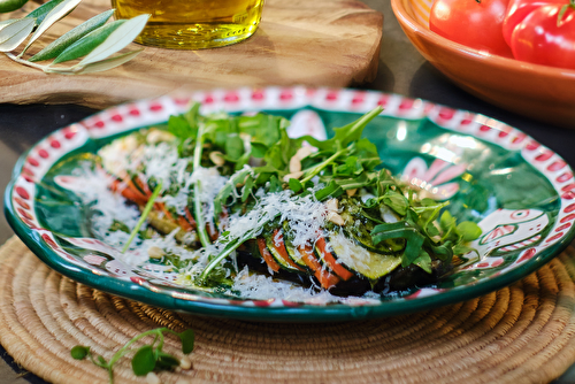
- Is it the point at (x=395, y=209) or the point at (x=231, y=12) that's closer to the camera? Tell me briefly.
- The point at (x=395, y=209) is in front.
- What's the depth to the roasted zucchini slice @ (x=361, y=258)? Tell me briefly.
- The roasted zucchini slice @ (x=361, y=258) sits about 39.9 centimetres away.
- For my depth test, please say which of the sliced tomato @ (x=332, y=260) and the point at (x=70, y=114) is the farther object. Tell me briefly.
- The farther one is the point at (x=70, y=114).
